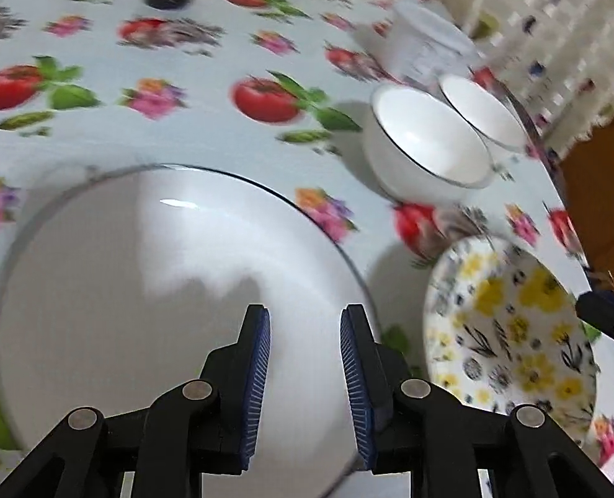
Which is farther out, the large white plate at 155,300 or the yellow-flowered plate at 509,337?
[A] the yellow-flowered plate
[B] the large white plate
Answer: A
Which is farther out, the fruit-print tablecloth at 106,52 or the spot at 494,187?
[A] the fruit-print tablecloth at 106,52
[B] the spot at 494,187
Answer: B
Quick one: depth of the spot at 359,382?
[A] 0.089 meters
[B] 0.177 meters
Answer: A
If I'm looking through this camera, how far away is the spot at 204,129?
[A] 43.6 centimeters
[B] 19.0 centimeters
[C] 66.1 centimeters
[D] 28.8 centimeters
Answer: D
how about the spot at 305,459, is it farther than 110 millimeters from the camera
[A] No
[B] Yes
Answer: B
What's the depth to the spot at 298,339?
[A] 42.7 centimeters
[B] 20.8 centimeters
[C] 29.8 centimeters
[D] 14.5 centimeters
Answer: B
